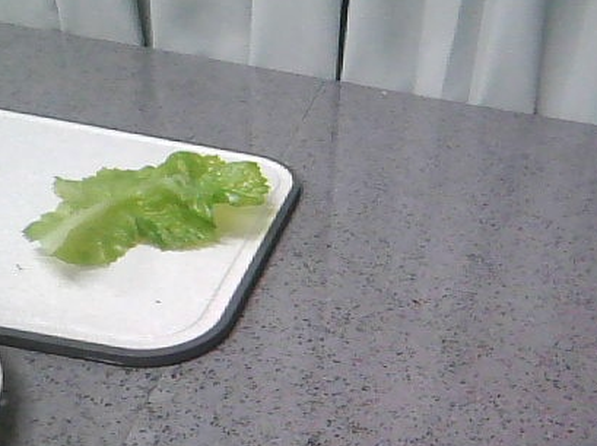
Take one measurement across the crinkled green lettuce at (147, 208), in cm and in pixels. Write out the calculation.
Actual size ≈ 14.7 cm
Endpoints: (25, 235), (266, 182)
Size in the image = √((266 - 25)² + (235 - 182)²) = 247 px
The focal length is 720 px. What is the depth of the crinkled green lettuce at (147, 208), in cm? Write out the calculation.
Distance from the camera = focal length · actual size / size in the image = 720 · 14.7 / 247 = 42.9 cm
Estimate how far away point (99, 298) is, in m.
0.397
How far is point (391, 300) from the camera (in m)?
0.440
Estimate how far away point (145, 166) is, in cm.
50.3
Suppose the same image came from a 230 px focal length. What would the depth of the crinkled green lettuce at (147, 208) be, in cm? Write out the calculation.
Distance from the camera = focal length · actual size / size in the image = 230 · 14.7 / 247 = 13.7 cm
